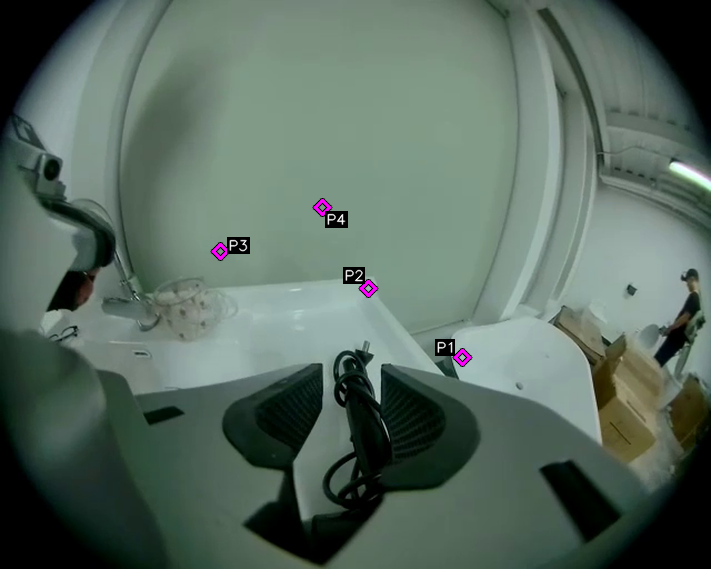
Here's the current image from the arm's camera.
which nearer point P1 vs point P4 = point P4
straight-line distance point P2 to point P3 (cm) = 39
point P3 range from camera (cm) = 36
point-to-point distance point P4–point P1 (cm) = 61
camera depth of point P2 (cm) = 38
